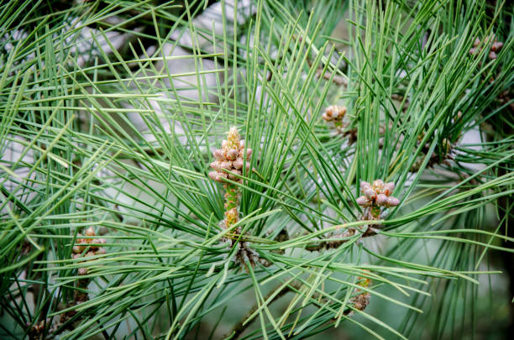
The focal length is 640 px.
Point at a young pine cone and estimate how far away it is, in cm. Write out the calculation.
Position in the image: (230, 159)
Edges: (221, 181), (238, 133)
Apparent size = √((238 − 221)² + (181 − 133)²) = 51 px
True size ≈ 2.8 cm
Depth = focal length × true size ÷ apparent size = 640 × 2.8 ÷ 51 = 35.1 cm
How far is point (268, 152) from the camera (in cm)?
34.9
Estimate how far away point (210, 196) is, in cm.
37.6
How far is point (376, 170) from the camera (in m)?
0.380
